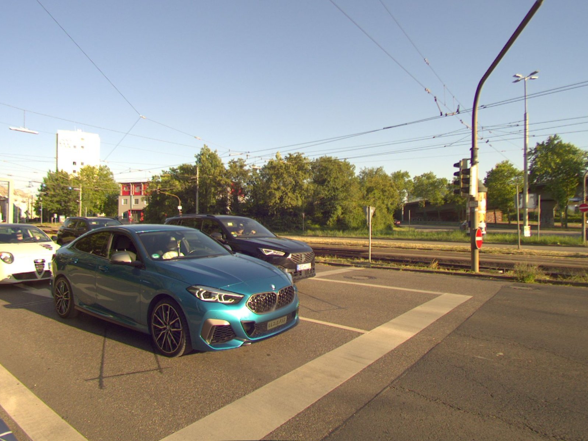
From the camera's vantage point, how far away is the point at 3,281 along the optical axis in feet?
24.5

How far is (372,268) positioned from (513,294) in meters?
5.06

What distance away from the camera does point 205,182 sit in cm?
6572

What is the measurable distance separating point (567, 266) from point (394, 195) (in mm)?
51170

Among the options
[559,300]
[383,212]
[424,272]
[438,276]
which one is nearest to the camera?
[559,300]

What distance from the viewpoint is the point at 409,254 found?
59.1 feet

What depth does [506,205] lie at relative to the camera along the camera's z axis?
264ft

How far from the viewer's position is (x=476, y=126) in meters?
11.3

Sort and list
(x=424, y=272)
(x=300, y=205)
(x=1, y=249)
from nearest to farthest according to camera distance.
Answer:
(x=1, y=249)
(x=424, y=272)
(x=300, y=205)

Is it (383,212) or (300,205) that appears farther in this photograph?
(383,212)

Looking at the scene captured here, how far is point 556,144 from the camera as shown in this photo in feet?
210

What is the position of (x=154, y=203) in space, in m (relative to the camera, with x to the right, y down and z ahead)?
(-29.06, -3.55, 74.32)

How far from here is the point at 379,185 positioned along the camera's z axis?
6466 cm

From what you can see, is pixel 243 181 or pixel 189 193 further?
pixel 189 193

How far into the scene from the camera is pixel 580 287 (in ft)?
29.8

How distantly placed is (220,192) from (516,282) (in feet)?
172

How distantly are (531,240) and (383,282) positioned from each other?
79.8 ft

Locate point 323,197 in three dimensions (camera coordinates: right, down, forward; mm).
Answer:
(3949, -3069, 51344)

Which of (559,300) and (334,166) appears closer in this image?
(559,300)

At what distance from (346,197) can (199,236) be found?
165 ft

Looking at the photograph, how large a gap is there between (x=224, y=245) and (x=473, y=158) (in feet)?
29.0

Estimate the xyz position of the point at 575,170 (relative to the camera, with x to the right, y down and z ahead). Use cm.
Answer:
(4611, -803, 6416)

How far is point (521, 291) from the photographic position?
8.27 metres
